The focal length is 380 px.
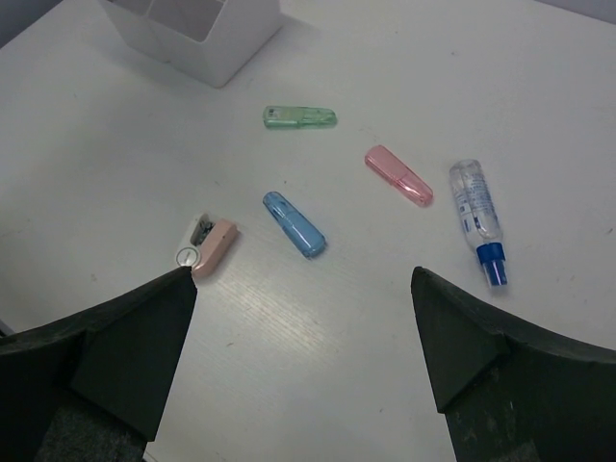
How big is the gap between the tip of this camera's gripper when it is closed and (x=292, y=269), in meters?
0.23

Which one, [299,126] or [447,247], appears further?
[299,126]

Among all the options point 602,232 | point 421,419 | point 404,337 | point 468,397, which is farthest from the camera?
point 602,232

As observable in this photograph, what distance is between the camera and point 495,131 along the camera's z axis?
0.43 metres

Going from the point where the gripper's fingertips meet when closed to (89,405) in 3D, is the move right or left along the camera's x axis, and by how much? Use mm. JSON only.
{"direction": "left", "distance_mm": 44}

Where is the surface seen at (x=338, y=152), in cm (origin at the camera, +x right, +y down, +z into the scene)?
(2.5, -8.6, 43.0)

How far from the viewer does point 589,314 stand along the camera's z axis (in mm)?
337

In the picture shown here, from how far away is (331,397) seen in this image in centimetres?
32.4

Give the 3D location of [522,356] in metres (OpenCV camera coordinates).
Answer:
(0.038, 0.024, 0.069)

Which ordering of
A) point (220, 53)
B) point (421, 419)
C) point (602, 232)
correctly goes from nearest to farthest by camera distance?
1. point (421, 419)
2. point (602, 232)
3. point (220, 53)

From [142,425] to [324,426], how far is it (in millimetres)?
243

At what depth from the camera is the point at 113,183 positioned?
434mm

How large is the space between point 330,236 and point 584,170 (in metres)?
0.28

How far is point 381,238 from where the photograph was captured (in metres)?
0.38

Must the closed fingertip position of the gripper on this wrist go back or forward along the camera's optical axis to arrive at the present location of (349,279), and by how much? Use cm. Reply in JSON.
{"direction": "forward", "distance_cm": 21.8}

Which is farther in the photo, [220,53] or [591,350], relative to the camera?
[220,53]

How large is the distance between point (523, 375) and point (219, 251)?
0.33m

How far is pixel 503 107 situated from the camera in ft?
1.45

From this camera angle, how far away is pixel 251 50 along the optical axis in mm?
495

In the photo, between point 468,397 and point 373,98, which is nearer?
point 468,397

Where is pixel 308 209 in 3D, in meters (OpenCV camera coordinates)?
(-0.008, -0.020, 0.402)

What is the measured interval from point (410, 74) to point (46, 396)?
49.1cm

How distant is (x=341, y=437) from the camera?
0.31m

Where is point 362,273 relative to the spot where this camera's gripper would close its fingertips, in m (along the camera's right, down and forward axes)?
(0.051, 0.025, 0.219)

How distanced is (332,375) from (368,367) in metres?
0.03

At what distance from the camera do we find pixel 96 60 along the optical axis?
524 millimetres

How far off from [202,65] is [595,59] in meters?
0.48
